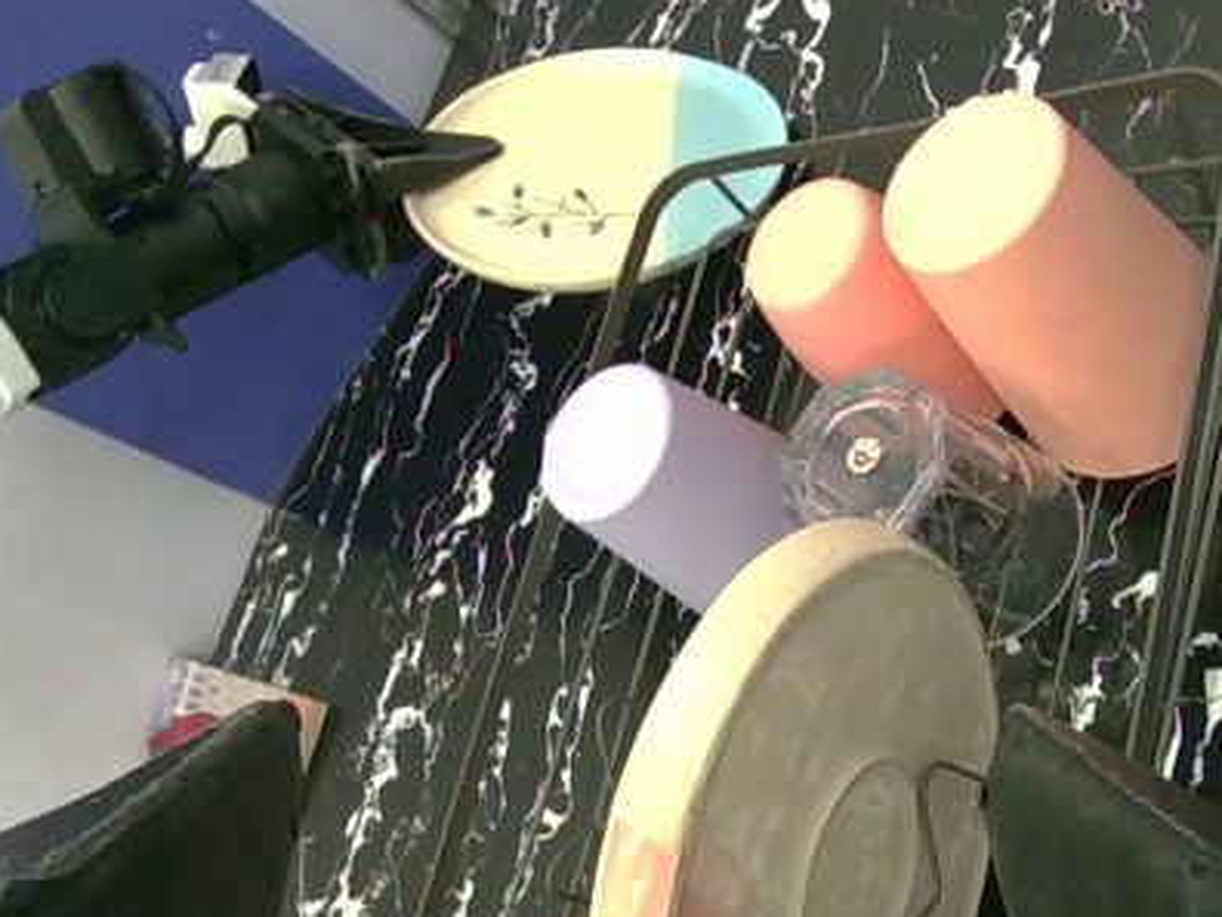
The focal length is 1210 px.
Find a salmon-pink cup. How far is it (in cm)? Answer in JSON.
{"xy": [1047, 263], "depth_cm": 35.1}
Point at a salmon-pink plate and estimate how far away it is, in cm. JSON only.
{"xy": [766, 869], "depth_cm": 30.9}
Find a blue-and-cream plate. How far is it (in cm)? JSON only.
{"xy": [594, 125], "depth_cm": 67.7}
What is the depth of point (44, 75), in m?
0.671
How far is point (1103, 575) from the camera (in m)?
0.453
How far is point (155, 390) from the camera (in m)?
0.793
